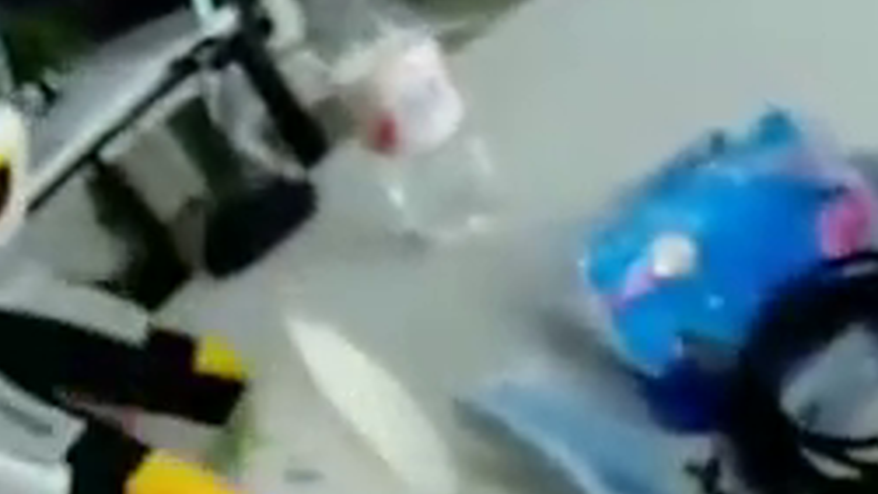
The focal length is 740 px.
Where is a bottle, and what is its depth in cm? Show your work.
Pixel: (400, 103)
Endpoints: (347, 111), (444, 64)
Span in the image = √((444 - 347)² + (111 - 64)²) = 108 px
True span ≈ 5.6 cm
Depth = focal length · true span / span in the image = 740 · 5.6 / 108 = 38.4 cm
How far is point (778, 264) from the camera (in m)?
0.284
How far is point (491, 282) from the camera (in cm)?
37.9
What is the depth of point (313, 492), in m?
0.211
